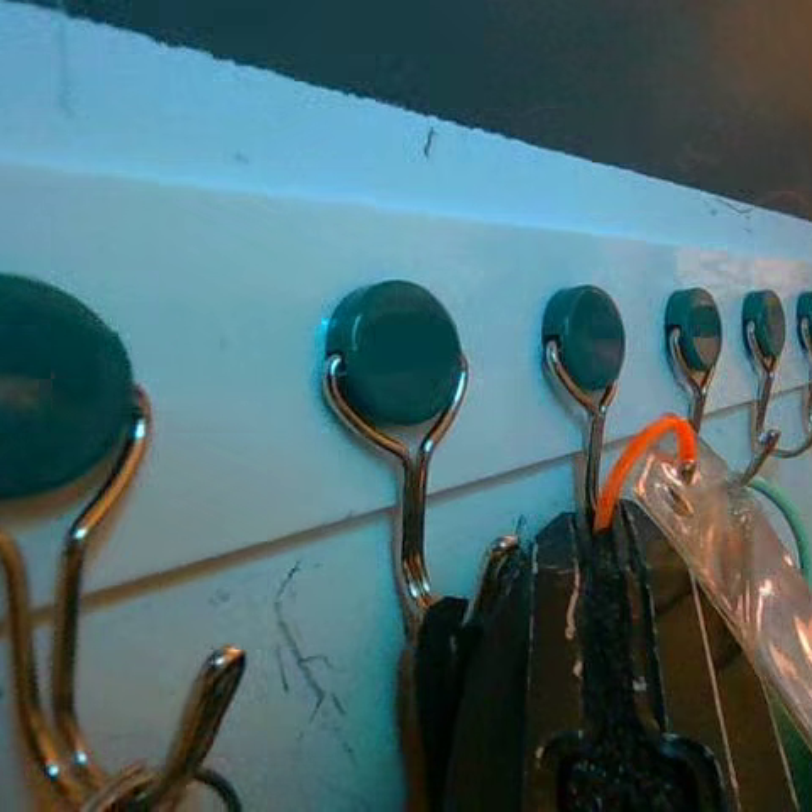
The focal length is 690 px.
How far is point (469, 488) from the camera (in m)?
0.10
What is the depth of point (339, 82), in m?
0.10
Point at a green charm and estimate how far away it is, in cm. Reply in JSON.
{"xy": [38, 381], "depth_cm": 6.4}
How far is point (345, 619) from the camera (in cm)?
9.3
